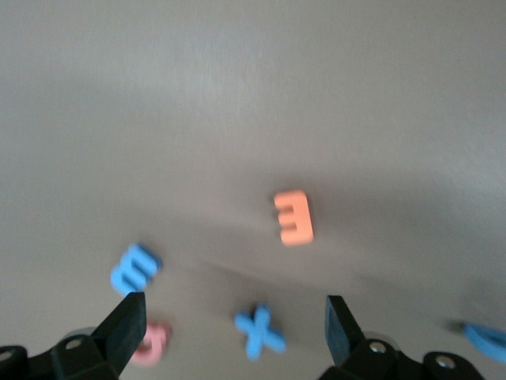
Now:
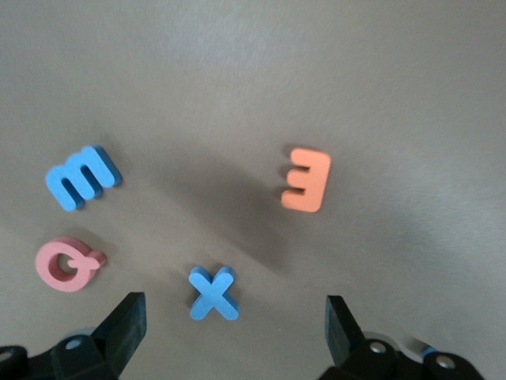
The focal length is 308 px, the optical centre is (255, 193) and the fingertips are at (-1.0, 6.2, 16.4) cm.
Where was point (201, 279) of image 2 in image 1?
[245, 323]
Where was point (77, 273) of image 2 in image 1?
[152, 348]
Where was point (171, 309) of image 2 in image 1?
[231, 357]
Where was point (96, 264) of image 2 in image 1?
[163, 335]
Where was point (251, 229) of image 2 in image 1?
[268, 268]
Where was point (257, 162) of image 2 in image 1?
[254, 215]
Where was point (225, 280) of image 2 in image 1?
[263, 316]
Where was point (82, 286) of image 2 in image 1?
[159, 358]
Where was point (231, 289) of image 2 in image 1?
[272, 322]
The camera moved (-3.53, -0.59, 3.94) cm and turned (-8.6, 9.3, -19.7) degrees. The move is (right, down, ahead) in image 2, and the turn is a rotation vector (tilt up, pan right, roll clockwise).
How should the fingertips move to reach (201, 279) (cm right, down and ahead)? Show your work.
In image 1: (245, 323)
Lens distortion: small
Without the rotation = (245, 323) rotated by (8.6, -9.3, 19.7) degrees = (162, 256)
Disparity in x = 162 − 201 = -39 px
Pixels from centre = 162 − 255 = -93 px
Depth = (focal length × move right − pixels from centre × move ahead) / disparity = (308 × (-3.53) − (-93) × 3.94) / (-39) = (-1087.24 − (-366.42)) / (-39) = -720.82 / (-39) = 18.5 cm
Right of the camera = (x − centre x) × depth / focal length = (201 − 255) × 18.5 / 308 = -3.2 cm
Down from the camera = (y − centre y) × depth / focal length = (279 − 193) × 18.5 / 308 = 5.2 cm
Offset = (right, down, depth) − fingertips = (-3.2, 5.2, 18.5) − (-1.0, 6.2, 16.4) = (-2.2, -1.0, 2.1) cm
Is that point where the fingertips would close? no
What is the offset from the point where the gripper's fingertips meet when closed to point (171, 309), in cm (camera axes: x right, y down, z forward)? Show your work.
In image 1: (231, 357)
Lens distortion: small
Without the rotation = (231, 357) rotated by (8.6, -9.3, 19.7) degrees = (138, 282)
Disparity in x = 138 − 171 = -33 px
Pixels from centre = 138 − 255 = -117 px
Depth = (focal length × move right − pixels from centre × move ahead) / disparity = (308 × (-3.53) − (-117) × 3.94) / (-33) = (-1087.24 − (-460.98)) / (-33) = -626.26 / (-33) = 19.0 cm
Right of the camera = (x − centre x) × depth / focal length = (171 − 255) × 19.0 / 308 = -5.2 cm
Down from the camera = (y − centre y) × depth / focal length = (309 − 193) × 19.0 / 308 = 7.2 cm
Offset = (right, down, depth) − fingertips = (-5.2, 7.2, 19.0) − (-1.0, 6.2, 16.4) = (-4.2, 1.0, 2.6) cm
Is that point where the fingertips would close? no
